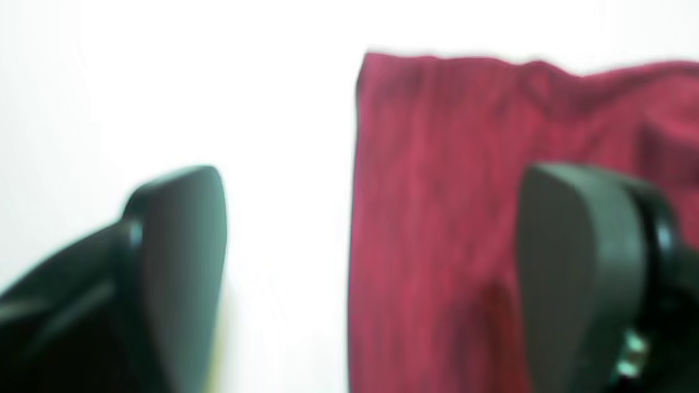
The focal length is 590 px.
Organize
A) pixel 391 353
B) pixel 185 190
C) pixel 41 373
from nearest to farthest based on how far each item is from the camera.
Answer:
1. pixel 41 373
2. pixel 185 190
3. pixel 391 353

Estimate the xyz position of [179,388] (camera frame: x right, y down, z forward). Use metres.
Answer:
(-0.027, 0.030, 0.092)

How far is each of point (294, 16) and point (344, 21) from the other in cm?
1.4

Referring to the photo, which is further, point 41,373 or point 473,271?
point 473,271

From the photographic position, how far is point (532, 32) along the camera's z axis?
179 mm

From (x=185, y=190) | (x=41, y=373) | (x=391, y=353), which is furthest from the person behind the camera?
(x=391, y=353)

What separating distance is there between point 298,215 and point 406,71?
0.052 meters

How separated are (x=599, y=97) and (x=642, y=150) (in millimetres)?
20

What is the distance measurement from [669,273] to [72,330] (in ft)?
0.251

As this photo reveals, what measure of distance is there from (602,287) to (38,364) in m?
0.070

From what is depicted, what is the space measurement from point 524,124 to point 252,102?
77 mm

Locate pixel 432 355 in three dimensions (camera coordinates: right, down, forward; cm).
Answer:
(2.1, 4.0, 14.4)

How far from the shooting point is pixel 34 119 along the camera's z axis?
16.1 cm

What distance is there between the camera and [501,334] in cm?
14.6

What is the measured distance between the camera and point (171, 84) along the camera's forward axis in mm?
166

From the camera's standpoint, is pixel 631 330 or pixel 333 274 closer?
pixel 631 330

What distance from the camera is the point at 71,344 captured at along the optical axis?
73 millimetres

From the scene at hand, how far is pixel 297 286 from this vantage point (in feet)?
0.499

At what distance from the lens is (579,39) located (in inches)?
7.07

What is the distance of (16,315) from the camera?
69mm

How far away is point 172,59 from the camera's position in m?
0.169

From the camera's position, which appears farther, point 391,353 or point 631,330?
point 391,353

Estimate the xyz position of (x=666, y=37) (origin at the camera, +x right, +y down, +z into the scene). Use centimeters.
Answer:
(9.9, -5.0, 18.3)
